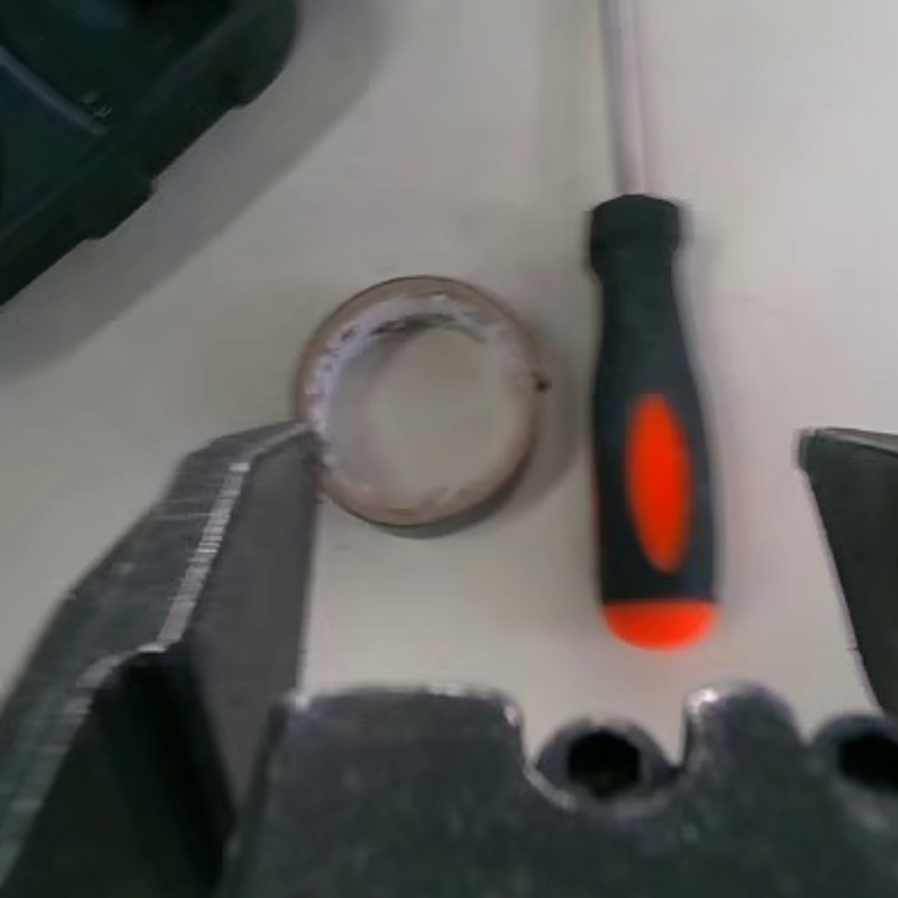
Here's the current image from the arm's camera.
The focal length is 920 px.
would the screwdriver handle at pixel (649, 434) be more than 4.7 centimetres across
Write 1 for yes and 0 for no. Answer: 0
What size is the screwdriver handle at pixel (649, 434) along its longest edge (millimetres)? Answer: 92 millimetres
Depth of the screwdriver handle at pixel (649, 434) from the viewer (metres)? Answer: 0.176 metres
